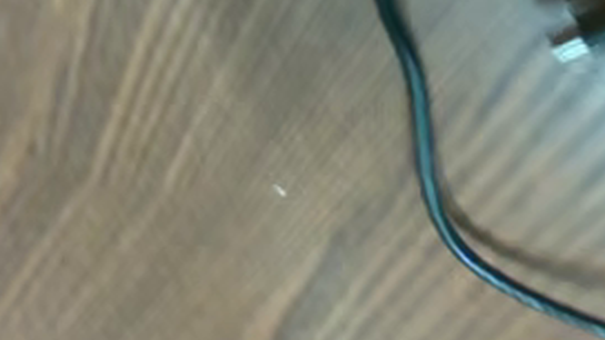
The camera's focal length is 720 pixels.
Find which of pixel <319, 205> and pixel <87, 27> lies farther from the camera.

Pixel <319, 205>

How far is pixel <394, 205> from where the picture was taken?

20.9 cm

Tell me if pixel <165, 276> is beyond 44 cm from the camera.

No

Depth reading at pixel <308, 78>?

18.1 cm

how far apart pixel <394, 205> and pixel <463, 94>

4.5 cm

From this vantage point, how far off is pixel <588, 143>?

18.2 cm

